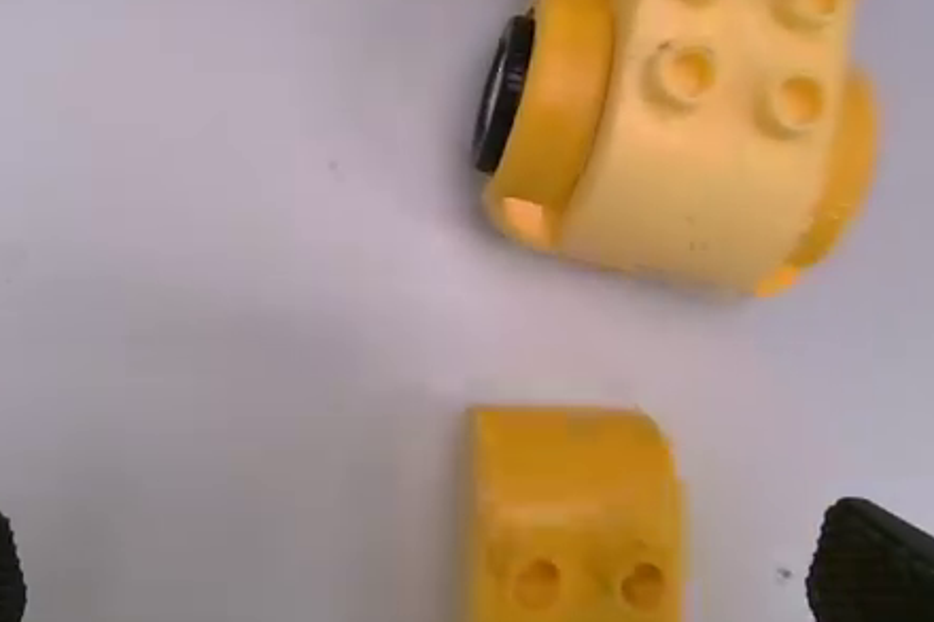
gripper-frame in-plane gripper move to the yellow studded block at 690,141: 37 millimetres right, 36 millimetres up
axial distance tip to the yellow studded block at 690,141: 39 millimetres
